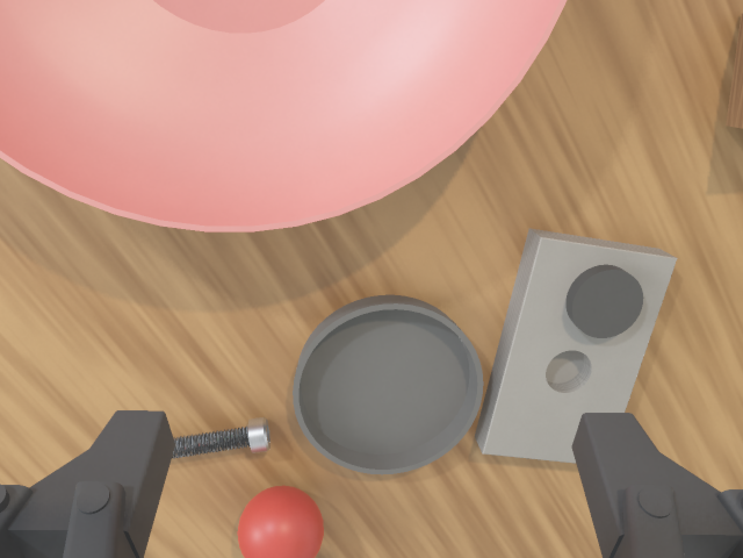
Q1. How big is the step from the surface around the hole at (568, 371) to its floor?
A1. Approximately 0.9 cm.

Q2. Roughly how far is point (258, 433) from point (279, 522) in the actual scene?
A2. Approximately 4.0 cm.

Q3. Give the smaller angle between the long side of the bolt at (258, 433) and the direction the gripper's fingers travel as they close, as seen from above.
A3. Approximately 6 deg.

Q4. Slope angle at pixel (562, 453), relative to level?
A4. Approximately 0 deg.

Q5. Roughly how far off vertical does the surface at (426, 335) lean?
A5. Approximately 90 deg.

